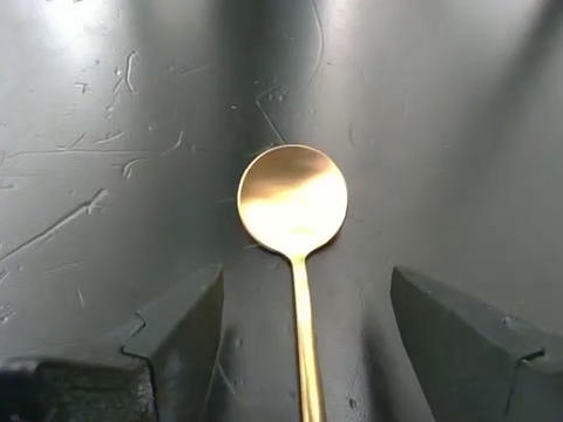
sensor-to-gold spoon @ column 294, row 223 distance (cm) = 14
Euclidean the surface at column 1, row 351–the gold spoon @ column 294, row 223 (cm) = 10
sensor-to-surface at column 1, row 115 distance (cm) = 17
